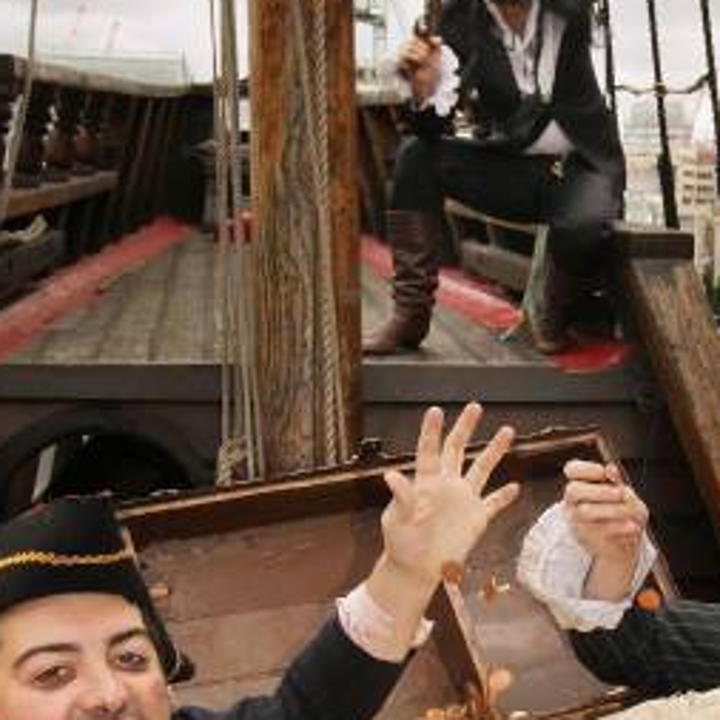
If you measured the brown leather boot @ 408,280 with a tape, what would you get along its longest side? Roughly 0.40 m.
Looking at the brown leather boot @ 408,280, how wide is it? I'd say 0.13 m.
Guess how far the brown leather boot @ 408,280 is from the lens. Depth: 4.78 m.
